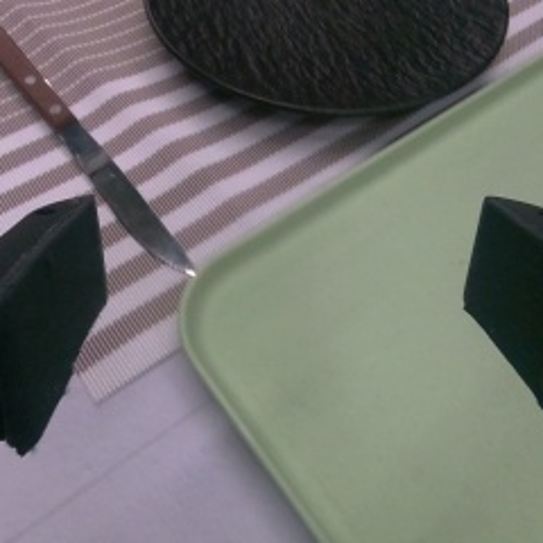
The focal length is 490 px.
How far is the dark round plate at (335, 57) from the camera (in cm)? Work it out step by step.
Real span ≈ 16.5 cm
Opposite edges: (179, 57), (492, 57)
Span in the image = 492 - 179 = 313 px
Distance from the camera = focal length * real span / span in the image = 490 * 16.5 / 313 = 25.8 cm
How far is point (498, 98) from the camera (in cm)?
26.4
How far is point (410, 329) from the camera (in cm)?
20.3
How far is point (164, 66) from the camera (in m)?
0.28
